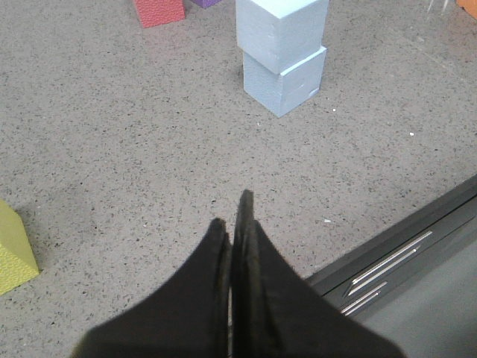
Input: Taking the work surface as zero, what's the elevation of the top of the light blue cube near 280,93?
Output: about 5.5 centimetres
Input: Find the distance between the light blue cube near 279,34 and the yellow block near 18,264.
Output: about 27.4 centimetres
